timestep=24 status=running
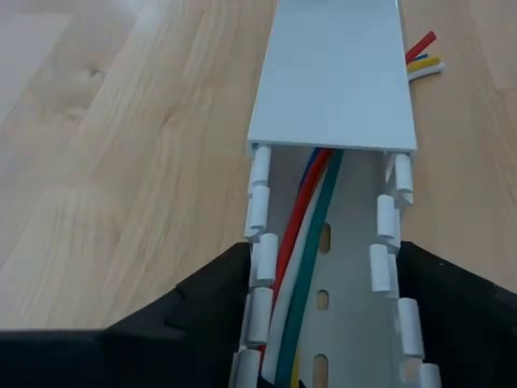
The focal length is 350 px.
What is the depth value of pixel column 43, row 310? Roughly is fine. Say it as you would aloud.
One hundred thirty-six millimetres.

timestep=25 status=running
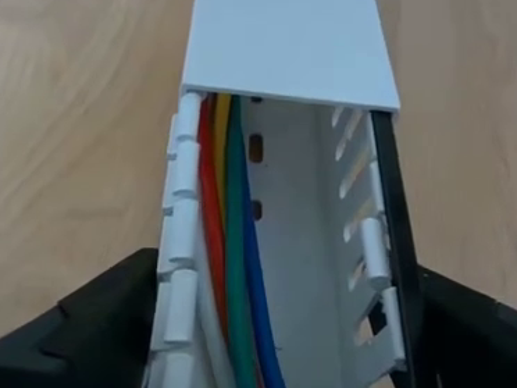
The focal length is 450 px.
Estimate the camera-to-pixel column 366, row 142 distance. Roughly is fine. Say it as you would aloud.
One hundred five millimetres.

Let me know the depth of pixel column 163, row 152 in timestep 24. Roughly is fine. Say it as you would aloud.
One hundred seventy-one millimetres.

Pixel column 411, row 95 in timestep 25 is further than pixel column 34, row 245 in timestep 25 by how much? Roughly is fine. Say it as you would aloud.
Sixty-four millimetres.

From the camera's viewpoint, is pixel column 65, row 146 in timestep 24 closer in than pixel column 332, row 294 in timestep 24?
No.

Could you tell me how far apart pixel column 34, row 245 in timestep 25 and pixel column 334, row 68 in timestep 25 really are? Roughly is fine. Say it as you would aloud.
Ninety-four millimetres.

